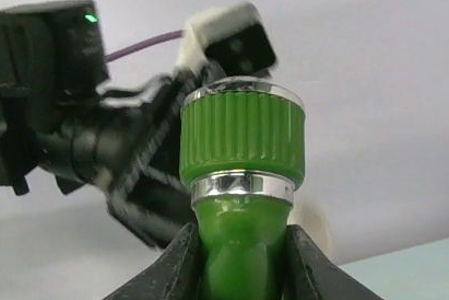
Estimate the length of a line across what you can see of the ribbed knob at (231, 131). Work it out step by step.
Actual size: about 3.5 cm
Endpoints: (182, 131), (304, 132)
Size in pixels = sqrt((304 - 182)^2 + (132 - 131)^2) = 122 px
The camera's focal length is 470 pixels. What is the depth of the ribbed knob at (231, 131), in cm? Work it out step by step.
Distance from the camera = focal length * actual size / size in pixels = 470 * 3.5 / 122 = 13.5 cm
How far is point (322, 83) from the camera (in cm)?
75.1
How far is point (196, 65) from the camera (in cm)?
28.8
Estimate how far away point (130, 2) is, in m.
0.643
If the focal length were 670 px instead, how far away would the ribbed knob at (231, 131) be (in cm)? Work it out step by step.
Distance from the camera = focal length * actual size / size in pixels = 670 * 3.5 / 122 = 19.2 cm
